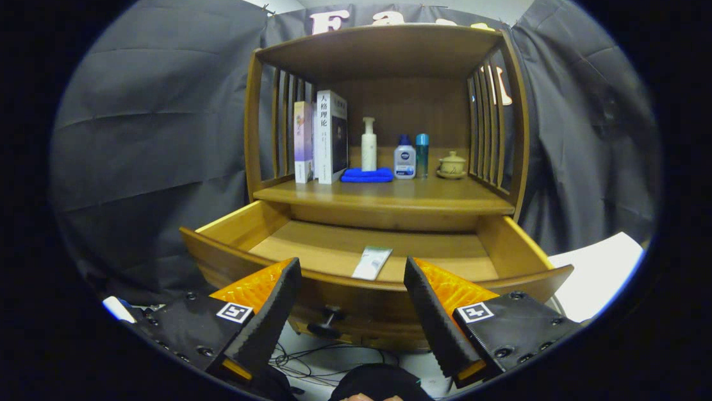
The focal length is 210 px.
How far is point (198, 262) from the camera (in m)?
0.221
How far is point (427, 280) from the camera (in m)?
0.109
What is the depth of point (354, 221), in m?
0.481
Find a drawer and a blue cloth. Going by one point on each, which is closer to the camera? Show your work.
Drawer: at (254, 238), depth: about 37.5 cm
Blue cloth: at (354, 175), depth: about 52.2 cm
Depths: 37.5 < 52.2
Closer: drawer
